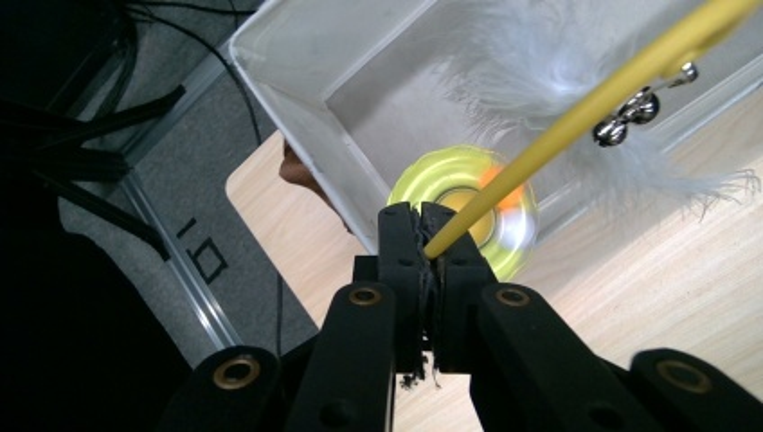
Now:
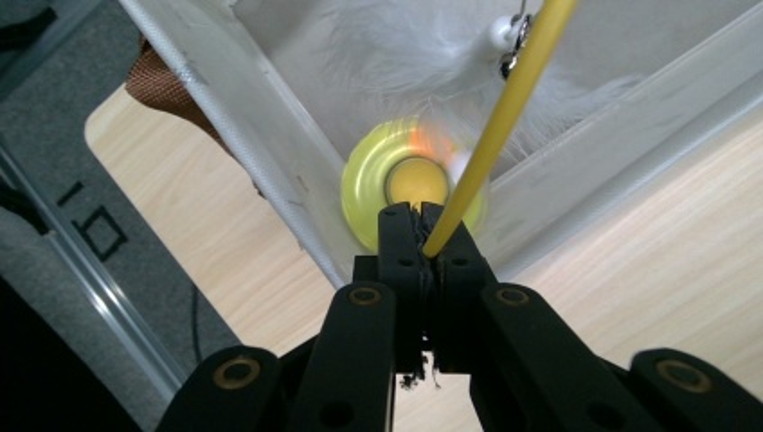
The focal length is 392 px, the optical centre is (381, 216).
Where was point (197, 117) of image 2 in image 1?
[315, 188]
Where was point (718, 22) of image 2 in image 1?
[690, 96]
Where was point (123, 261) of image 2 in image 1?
[223, 284]
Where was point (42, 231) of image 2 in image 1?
[165, 258]
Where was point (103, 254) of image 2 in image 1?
[208, 278]
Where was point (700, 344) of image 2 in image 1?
[701, 355]
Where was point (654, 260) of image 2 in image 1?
[653, 282]
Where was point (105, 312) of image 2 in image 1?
[208, 326]
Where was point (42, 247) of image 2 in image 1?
[164, 271]
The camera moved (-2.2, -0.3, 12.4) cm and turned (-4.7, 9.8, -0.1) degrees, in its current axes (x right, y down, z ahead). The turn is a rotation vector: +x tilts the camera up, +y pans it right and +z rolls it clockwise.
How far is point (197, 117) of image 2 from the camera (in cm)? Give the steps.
Match in image 1: (315, 188)
Lens distortion: small
With the camera's turn undone = (315, 188) rotated by (4.7, -9.8, 0.1) degrees = (242, 153)
Parallax in x = 242 − 197 = 45 px
Pixels from centre = 242 − 381 = -139 px
Depth = (focal length × move right − pixels from centre × move ahead) ÷ parallax = (392 × (-2.2) − (-139) × 12.4) ÷ 45 = (-862.4 − (-1723.6)) ÷ 45 = 861.2 ÷ 45 = 19.1 cm
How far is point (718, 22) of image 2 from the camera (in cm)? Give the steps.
Match in image 1: (690, 96)
Lens distortion: small
With the camera's turn undone = (690, 96) rotated by (4.7, -9.8, 0.1) degrees = (600, 76)
Parallax in x = 600 − 718 = -118 px
Pixels from centre = 600 − 381 = 219 px
Depth = (focal length × move right − pixels from centre × move ahead) ÷ parallax = (392 × (-2.2) − 219 × 12.4) ÷ (-118) = (-862.4 − 2715.6) ÷ (-118) = -3578 ÷ (-118) = 30.3 cm
